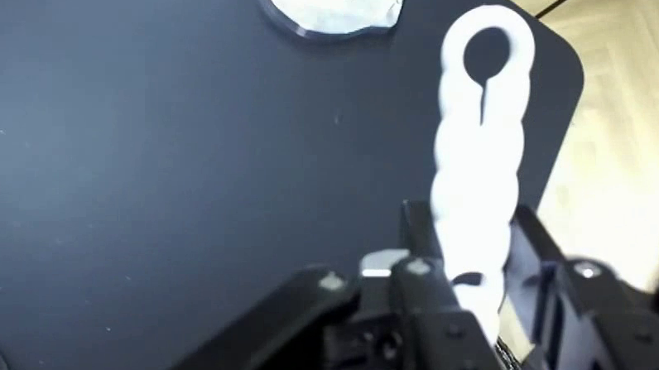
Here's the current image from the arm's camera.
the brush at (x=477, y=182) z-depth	16 centimetres
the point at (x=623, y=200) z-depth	171 centimetres
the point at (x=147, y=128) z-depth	59 centimetres
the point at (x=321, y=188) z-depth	63 centimetres
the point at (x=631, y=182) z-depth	173 centimetres
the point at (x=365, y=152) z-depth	66 centimetres
